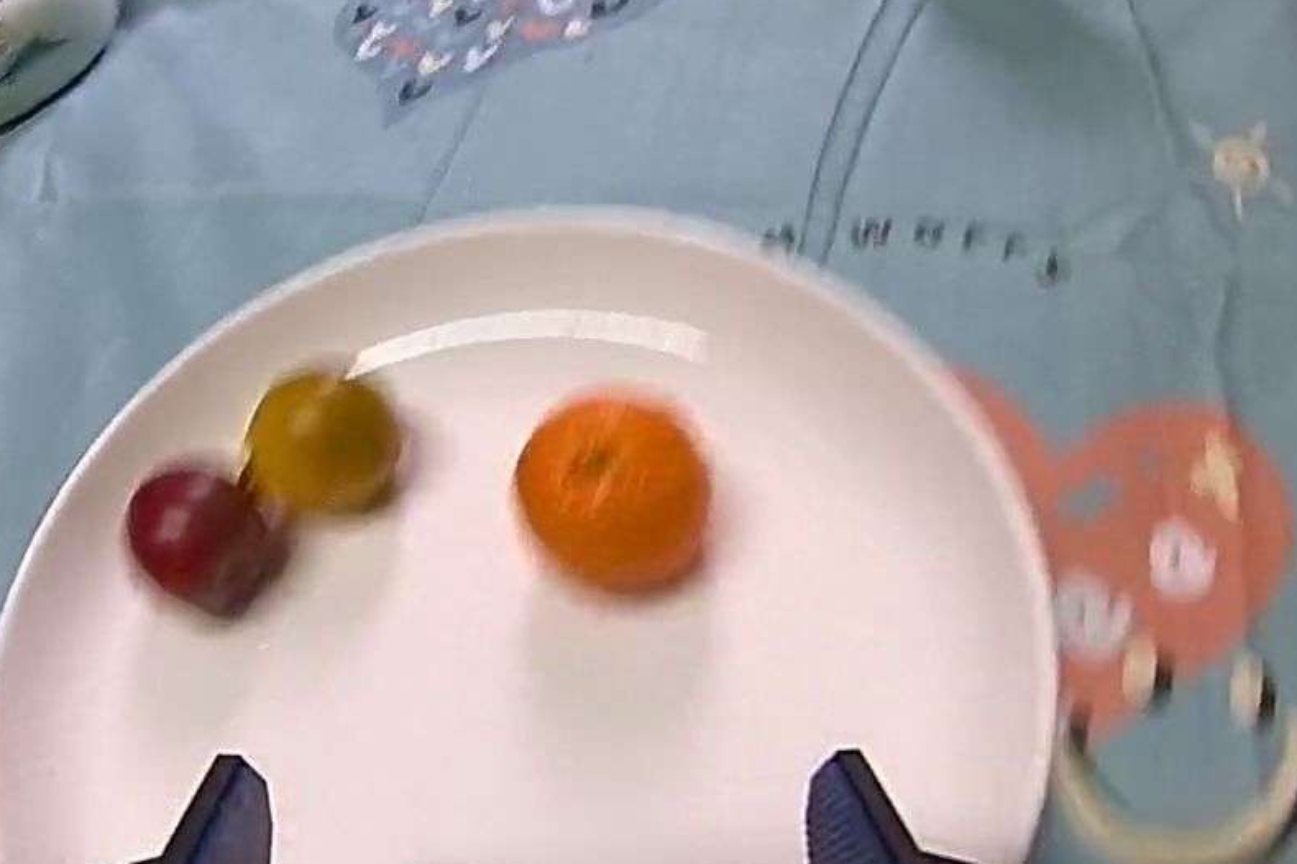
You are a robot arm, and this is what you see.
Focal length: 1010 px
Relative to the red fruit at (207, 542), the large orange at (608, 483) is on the right in the image.
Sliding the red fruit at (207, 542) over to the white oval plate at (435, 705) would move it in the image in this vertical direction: down.
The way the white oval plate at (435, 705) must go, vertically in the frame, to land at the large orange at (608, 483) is up.
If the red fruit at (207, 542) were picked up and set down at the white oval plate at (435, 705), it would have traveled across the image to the right.
